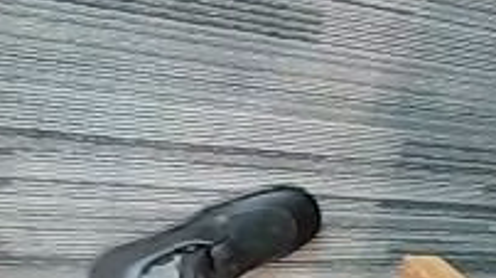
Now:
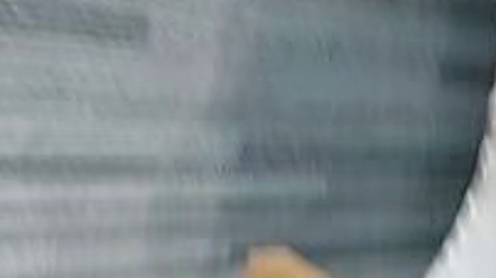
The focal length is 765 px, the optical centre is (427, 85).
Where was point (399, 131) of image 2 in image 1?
out of view
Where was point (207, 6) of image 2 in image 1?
[378, 8]
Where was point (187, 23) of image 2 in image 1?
[358, 25]
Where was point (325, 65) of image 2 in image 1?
[489, 72]
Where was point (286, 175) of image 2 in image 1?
[445, 182]
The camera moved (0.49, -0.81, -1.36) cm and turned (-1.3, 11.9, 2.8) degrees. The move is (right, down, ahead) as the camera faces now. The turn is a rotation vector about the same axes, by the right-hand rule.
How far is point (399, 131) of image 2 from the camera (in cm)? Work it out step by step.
Same point in image 1: out of view, so can't triangulate
Estimated depth ≈ 74.5 cm
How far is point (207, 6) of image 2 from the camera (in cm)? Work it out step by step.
Same point in image 1: (378, 8)
Lens distortion: small
With the camera's turn undone = (378, 8) rotated by (1.3, -11.9, -2.8) degrees = (209, -6)
Shift in y = -6 - 6 = -12 px
Pixels from centre = -6 - 85 = -91 px
Depth = (focal length × move down - pixels from centre × move ahead) / shift = (765 × (-0.81) - (-91) × (-1.36)) / (-12) = (-619.65 - 123.76) / (-12) = -743.41 / (-12) = 62.0 cm
